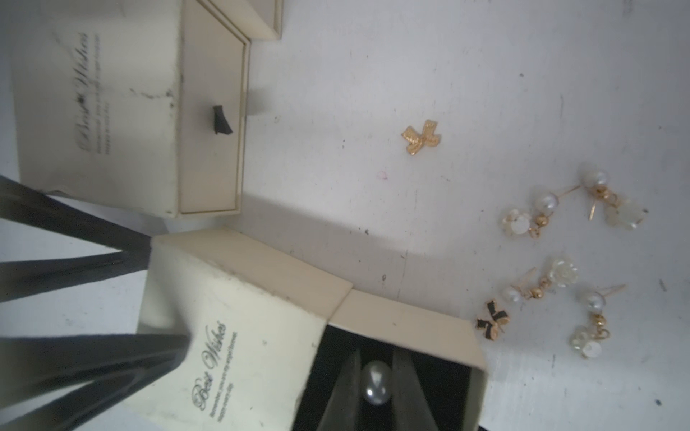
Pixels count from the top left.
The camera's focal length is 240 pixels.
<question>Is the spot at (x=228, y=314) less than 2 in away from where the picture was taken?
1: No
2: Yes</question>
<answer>1</answer>
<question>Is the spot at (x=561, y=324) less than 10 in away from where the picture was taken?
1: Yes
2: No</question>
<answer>1</answer>
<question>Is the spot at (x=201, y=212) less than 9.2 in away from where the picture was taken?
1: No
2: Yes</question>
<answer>2</answer>
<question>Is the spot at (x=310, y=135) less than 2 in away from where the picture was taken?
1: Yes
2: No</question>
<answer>2</answer>
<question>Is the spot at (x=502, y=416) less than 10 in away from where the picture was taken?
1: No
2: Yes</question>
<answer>2</answer>
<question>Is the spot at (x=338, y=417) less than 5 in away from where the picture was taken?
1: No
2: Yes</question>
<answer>2</answer>
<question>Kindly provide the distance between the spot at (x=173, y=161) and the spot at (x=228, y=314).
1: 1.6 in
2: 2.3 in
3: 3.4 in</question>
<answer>2</answer>
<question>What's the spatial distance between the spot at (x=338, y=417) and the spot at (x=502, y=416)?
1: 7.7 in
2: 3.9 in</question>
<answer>2</answer>
